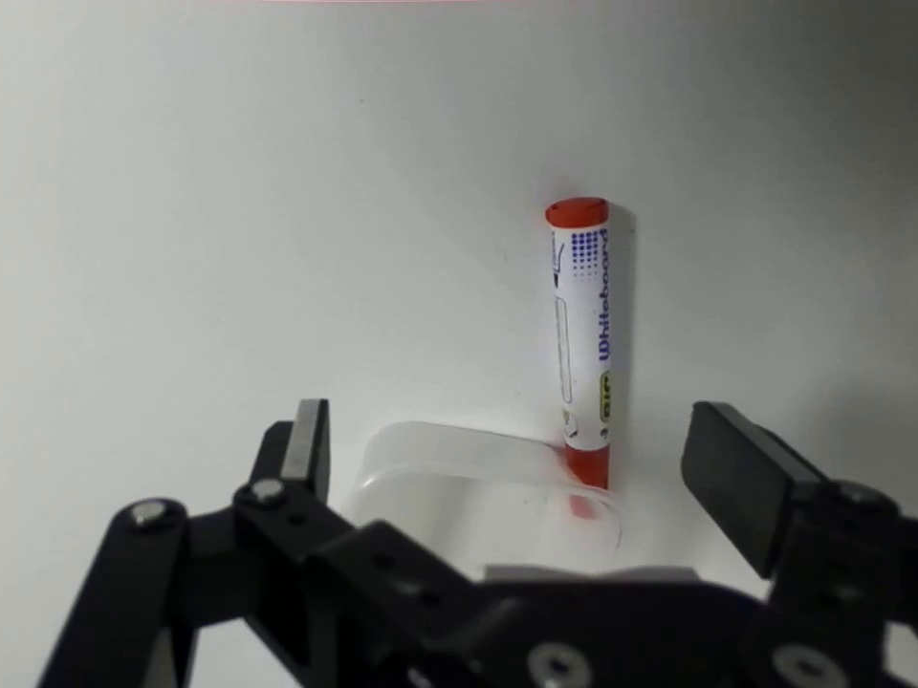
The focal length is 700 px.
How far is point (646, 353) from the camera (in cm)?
28.2
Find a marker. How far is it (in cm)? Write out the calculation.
Pixel: (579, 216)
Endpoints: (557, 344), (609, 343)
Apparent size = sqrt((609 - 557)^2 + (344 - 343)^2) = 52 px
Physical size: about 1.9 cm
Distance from the camera = focal length * physical size / apparent size = 700 * 1.9 / 52 = 25.6 cm
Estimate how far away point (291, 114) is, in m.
0.23
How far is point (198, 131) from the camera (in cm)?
23.3
